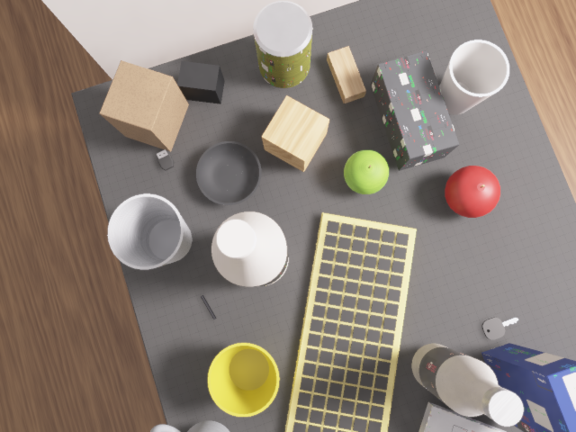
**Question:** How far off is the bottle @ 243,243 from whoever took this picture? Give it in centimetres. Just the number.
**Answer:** 39.7

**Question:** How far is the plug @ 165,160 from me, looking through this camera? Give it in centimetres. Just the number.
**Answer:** 70.9

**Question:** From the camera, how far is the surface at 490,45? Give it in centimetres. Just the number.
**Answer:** 62.9

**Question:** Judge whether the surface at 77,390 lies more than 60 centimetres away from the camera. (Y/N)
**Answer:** Y

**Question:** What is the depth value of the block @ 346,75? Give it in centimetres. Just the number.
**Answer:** 70.7

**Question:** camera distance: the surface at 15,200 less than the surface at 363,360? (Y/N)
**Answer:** N

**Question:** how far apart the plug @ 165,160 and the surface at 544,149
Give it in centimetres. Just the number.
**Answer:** 53.3

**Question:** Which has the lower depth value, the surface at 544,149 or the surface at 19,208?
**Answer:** surface at 544,149

